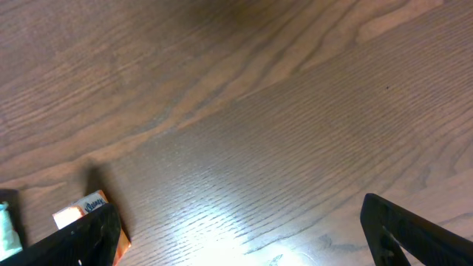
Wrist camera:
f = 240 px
Checking alignment with the orange box at (x=66, y=216): does the arm go left or right?

Left

Along the approach direction, how far is the orange box at (x=66, y=216) past the fingertips in millimetres?

100 millimetres

